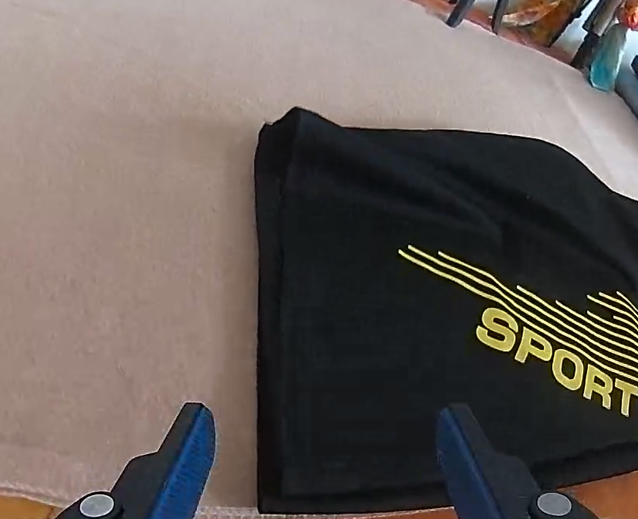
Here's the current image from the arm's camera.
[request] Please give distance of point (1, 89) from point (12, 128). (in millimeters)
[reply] About 47 mm.
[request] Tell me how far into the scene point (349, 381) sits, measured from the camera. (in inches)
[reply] About 7.5 in.
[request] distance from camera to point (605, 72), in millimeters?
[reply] About 561 mm.
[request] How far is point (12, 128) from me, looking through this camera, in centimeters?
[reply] About 22.9 cm.
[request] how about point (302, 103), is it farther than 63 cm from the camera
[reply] No.
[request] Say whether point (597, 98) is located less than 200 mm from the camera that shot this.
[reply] No.
